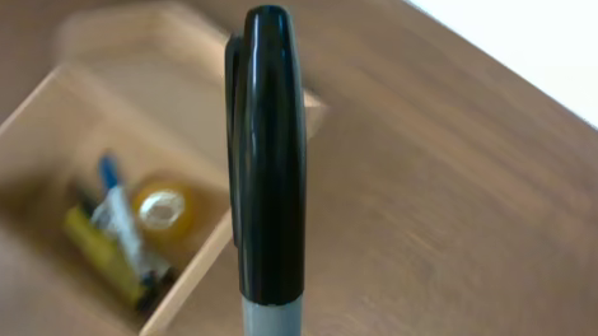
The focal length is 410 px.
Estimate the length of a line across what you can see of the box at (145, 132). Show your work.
Physical span ~ 29.0 cm
Edges: (49, 265), (220, 31)
Apparent span = sqrt((220 - 49)**2 + (265 - 31)**2) = 290 px
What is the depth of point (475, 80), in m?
0.482
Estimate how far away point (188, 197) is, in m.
0.428
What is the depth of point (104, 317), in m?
0.400
